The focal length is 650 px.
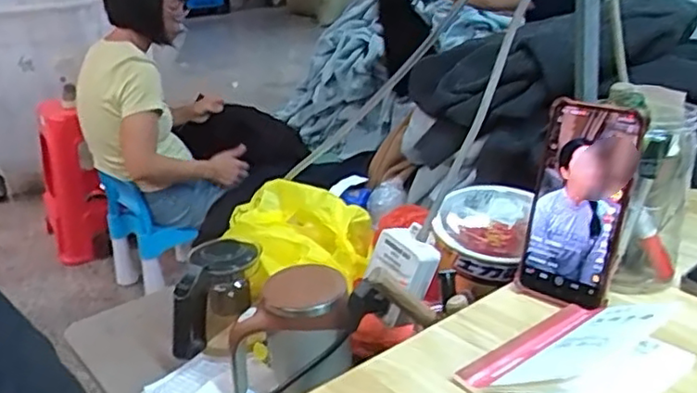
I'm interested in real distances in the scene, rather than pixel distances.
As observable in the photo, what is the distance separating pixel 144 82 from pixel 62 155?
0.66m

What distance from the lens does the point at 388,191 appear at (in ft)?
3.28

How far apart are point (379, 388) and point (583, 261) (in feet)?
0.65

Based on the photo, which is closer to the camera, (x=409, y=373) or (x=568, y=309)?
(x=409, y=373)

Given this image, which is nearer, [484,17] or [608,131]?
[608,131]

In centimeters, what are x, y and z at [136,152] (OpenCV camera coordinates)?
(-54.3, -11.3, 167.0)

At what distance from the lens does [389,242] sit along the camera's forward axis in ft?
2.10

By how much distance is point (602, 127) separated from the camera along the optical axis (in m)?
0.51

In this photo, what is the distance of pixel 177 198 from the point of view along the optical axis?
177.0cm

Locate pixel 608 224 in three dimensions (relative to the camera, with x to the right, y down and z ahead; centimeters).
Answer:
(20.3, 2.2, 51.0)

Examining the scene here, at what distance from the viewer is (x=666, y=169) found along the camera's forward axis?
1.711 ft

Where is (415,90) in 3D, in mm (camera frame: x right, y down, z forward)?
(110, -175, 1072)

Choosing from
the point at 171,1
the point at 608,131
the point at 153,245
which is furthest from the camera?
the point at 153,245

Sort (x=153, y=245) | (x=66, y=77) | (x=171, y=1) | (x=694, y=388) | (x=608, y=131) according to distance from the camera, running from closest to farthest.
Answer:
(x=694, y=388) < (x=608, y=131) < (x=171, y=1) < (x=153, y=245) < (x=66, y=77)

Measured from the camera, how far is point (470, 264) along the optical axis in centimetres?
69.4

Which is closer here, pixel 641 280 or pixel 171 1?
pixel 641 280

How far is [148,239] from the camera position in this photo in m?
1.82

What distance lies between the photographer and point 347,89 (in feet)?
9.68

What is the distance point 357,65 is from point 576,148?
2417 millimetres

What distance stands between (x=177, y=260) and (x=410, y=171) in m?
1.19

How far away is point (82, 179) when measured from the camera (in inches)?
81.92

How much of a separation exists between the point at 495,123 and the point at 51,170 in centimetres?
171.6

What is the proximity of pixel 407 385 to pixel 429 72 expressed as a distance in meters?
0.65
